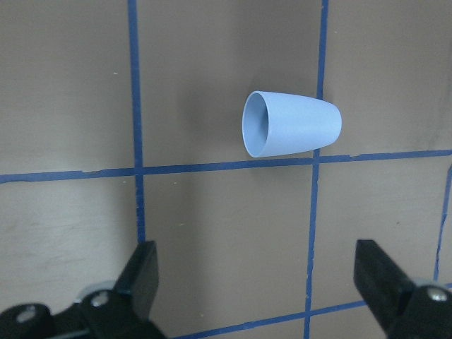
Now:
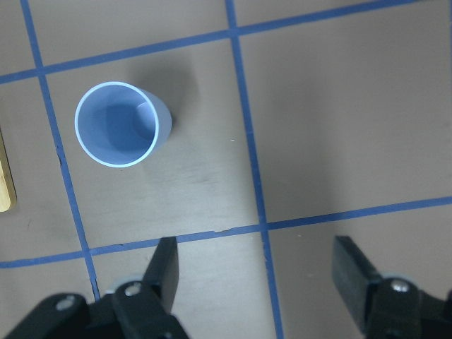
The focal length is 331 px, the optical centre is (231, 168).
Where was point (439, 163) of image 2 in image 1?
hidden
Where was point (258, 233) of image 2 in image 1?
[132, 177]
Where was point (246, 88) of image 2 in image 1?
[136, 21]
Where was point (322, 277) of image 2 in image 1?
[192, 228]
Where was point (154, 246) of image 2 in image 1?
[2, 183]
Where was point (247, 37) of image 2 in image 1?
out of view
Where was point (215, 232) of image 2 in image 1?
[83, 173]
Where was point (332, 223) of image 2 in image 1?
[208, 174]
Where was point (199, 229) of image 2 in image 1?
[64, 168]
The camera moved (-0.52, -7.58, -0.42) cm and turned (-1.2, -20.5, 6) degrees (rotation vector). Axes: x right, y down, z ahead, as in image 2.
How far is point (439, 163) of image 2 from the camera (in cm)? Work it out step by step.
In image 1: hidden, so can't triangulate
Depth ≈ 39.5 cm
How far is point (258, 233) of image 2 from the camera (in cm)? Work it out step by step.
In image 1: (132, 177)
Lens distortion: small
With the camera's turn undone = (132, 177) rotated by (1.2, 20.5, -6) degrees = (254, 174)
Shift in y = 174 - 233 = -59 px
Pixels from centre = 174 - 168 = 6 px
Depth = (focal length * move down - pixels from centre * move ahead) / shift = (331 * (-7.58) - 6 * (-0.42)) / (-59) = (-2508.98 - (-2.52)) / (-59) = -2506.46 / (-59) = 42.5 cm
